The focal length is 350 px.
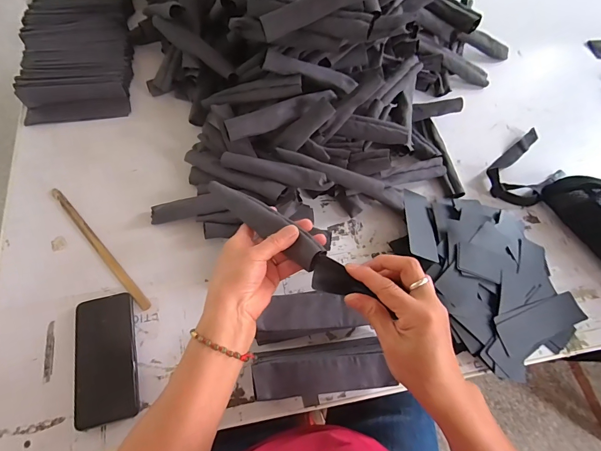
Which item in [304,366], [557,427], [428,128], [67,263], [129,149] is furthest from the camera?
[557,427]

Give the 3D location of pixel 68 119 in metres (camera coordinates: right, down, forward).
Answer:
(-0.440, -0.200, 0.621)

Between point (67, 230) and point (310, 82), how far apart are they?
0.464 meters

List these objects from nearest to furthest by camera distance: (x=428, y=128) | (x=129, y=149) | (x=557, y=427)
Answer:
(x=129, y=149)
(x=428, y=128)
(x=557, y=427)

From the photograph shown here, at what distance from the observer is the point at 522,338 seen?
0.527 m

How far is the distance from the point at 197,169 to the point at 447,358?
457mm

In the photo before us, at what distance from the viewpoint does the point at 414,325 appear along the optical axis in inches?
12.39

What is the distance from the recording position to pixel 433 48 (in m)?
0.701

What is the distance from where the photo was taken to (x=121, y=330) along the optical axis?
0.456 m

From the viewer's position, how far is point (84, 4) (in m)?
0.699

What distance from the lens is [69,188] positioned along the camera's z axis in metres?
0.562

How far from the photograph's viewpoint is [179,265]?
0.520m

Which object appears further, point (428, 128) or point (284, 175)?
point (428, 128)

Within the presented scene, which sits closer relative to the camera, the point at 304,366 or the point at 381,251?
the point at 304,366

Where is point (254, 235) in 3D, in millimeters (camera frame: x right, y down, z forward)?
(-57, 12, 418)

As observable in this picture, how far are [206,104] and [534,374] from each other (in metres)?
1.391

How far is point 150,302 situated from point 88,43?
519 mm

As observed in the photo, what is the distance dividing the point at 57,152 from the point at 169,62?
264 millimetres

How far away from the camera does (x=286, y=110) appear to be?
0.557 metres

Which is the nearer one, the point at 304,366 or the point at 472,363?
the point at 304,366

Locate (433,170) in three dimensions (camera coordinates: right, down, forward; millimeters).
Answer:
(227, -96, 621)

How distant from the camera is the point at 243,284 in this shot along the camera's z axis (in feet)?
1.139

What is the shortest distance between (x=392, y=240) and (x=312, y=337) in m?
0.208
